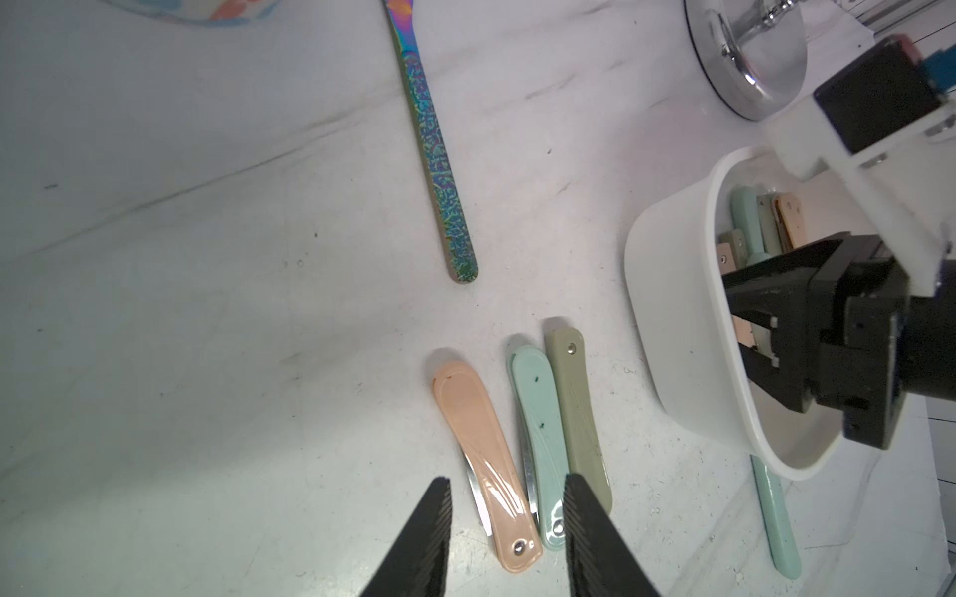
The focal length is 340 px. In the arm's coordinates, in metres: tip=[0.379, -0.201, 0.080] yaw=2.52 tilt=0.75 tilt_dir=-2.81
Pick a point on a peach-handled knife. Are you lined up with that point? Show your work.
Peach-handled knife: at (478, 450)
Going straight down, the gripper lands at: (495, 489)
Offset right in the picture: about 0.021 m (measured in the arm's xy plane; from this camera angle, the point appears left of the landing spot)
Offset up in the picture: about -0.007 m (measured in the arm's xy plane; from this camera angle, the point appears above the landing spot)
Picture right, in the arm's axes = (cos(yaw), sin(yaw)) = (cos(2.52), sin(2.52)) = (-0.813, 0.582)
Picture up, in the arm's axes = (-sin(yaw), cos(yaw)) = (-0.582, -0.813)
Move = offset right * picture right + offset up * picture up = 0.021 * (-0.813, 0.582) + (-0.007) * (-0.582, -0.813) = (-0.013, 0.018) m
Target = tip + move = (0.379, -0.201) + (-0.013, 0.018) = (0.366, -0.183) m
Distance to move = sqrt((-0.013)^2 + 0.018^2) = 0.022 m
Lined up (within 0.02 m)? 0.022 >= 0.02, so no
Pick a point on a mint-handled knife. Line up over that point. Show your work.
Mint-handled knife: at (538, 428)
Going straight down, the gripper lands at: (495, 489)
Offset right in the picture: about 0.054 m
Offset up in the picture: about -0.002 m
Picture right, in the arm's axes = (cos(yaw), sin(yaw)) = (cos(2.52), sin(2.52)) = (-0.813, 0.582)
Picture up, in the arm's axes = (-sin(yaw), cos(yaw)) = (-0.582, -0.813)
Move = offset right * picture right + offset up * picture up = 0.054 * (-0.813, 0.582) + (-0.002) * (-0.582, -0.813) = (-0.043, 0.033) m
Target = tip + move = (0.379, -0.201) + (-0.043, 0.033) = (0.336, -0.168) m
Distance to move = sqrt((-0.043)^2 + 0.033^2) = 0.054 m
Lined up to begin with (within 0.02 m)? 0.054 >= 0.02, so no
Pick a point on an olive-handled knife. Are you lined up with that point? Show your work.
Olive-handled knife: at (577, 408)
Going straight down, the gripper lands at: (495, 489)
Offset right in the picture: about 0.077 m
Offset up in the picture: about 0.006 m
Picture right, in the arm's axes = (cos(yaw), sin(yaw)) = (cos(2.52), sin(2.52)) = (-0.813, 0.582)
Picture up, in the arm's axes = (-sin(yaw), cos(yaw)) = (-0.582, -0.813)
Move = offset right * picture right + offset up * picture up = 0.077 * (-0.813, 0.582) + 0.006 * (-0.582, -0.813) = (-0.066, 0.040) m
Target = tip + move = (0.379, -0.201) + (-0.066, 0.040) = (0.313, -0.161) m
Distance to move = sqrt((-0.066)^2 + 0.040^2) = 0.077 m
Lined up (within 0.02 m)? 0.077 >= 0.02, so no
